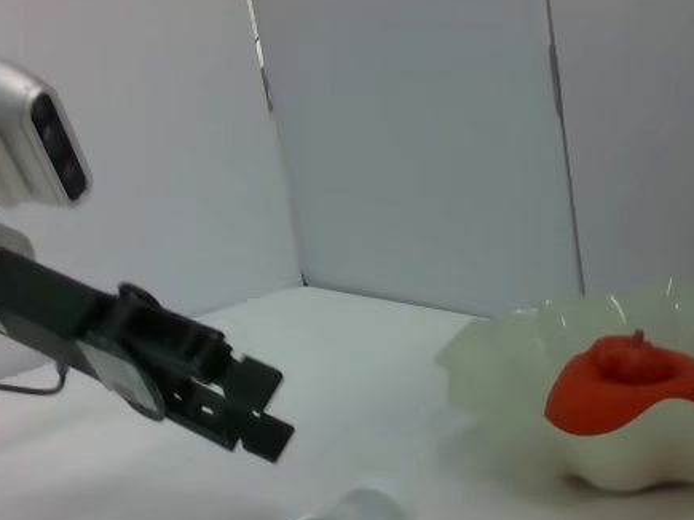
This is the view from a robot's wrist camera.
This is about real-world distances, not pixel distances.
As the crow flies, point 378,125 to point 115,445 is 0.342 m.
Seen from the camera, point 169,367 lies at a depth of 0.429 m.
Point 160,404 is at a depth of 0.453 m.
The distance of point 101,434 from point 169,367 is about 0.269 m.
